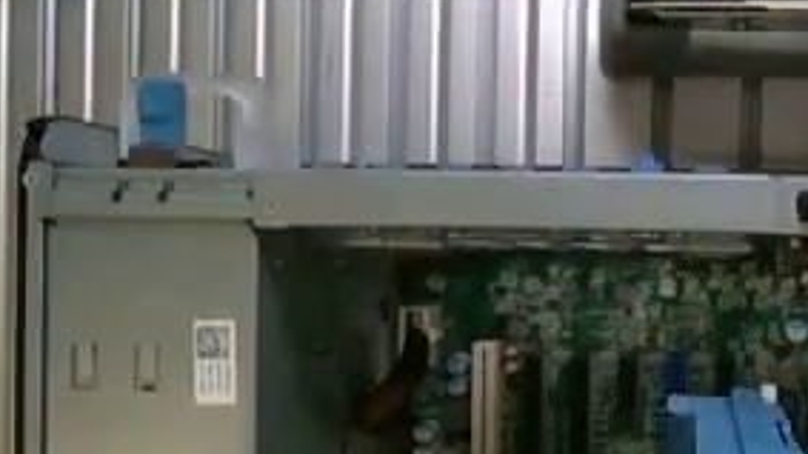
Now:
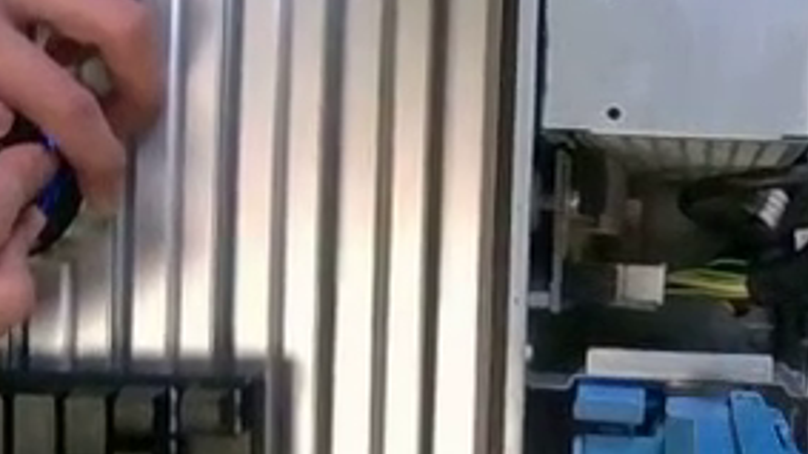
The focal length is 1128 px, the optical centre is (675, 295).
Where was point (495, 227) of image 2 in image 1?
out of view
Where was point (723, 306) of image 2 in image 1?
out of view
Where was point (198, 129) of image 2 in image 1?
out of view
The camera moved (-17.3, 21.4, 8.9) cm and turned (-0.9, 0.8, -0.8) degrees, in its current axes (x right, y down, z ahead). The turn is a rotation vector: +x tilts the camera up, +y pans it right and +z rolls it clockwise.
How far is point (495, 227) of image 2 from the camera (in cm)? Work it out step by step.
In image 1: out of view, so can't triangulate
Depth ≈ 42.6 cm
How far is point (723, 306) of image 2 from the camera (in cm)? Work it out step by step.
In image 1: out of view, so can't triangulate
Depth ≈ 35.1 cm
